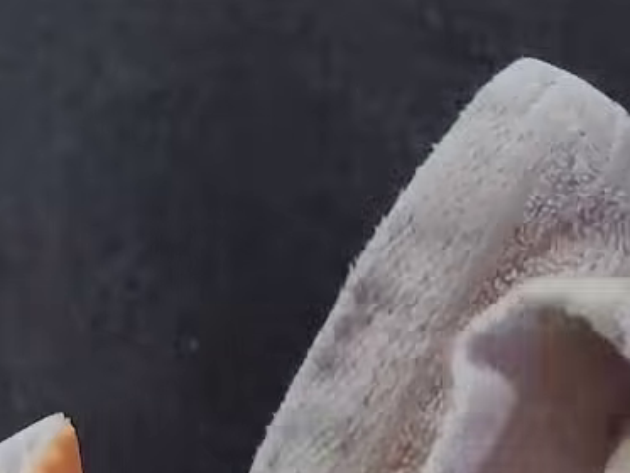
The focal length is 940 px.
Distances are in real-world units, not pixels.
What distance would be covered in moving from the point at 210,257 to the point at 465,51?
0.08m

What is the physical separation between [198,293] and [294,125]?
0.05m

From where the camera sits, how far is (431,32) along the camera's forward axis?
0.22 meters

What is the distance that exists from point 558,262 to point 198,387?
89 millimetres

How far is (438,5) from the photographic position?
218 mm

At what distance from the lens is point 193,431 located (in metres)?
0.21

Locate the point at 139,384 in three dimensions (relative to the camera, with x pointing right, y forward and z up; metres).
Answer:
(-0.043, 0.221, -0.035)

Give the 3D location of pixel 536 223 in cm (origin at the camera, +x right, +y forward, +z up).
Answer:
(4.2, 17.3, 0.3)

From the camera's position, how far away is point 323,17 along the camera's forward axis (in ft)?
0.76

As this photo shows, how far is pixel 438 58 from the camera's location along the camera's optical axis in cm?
21.3

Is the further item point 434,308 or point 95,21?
point 95,21

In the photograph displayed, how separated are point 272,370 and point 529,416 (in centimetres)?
6.6

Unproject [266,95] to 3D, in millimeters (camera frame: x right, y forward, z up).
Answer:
(-13, 233, 36)

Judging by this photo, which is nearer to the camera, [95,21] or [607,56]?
[607,56]

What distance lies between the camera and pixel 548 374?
0.520ft

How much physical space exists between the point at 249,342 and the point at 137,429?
0.120 ft

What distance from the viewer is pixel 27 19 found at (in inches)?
11.66

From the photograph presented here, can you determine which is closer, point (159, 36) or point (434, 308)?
point (434, 308)

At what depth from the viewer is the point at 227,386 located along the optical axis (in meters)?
0.21

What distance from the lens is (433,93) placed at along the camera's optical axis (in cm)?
20.9

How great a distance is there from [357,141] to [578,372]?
8.2cm
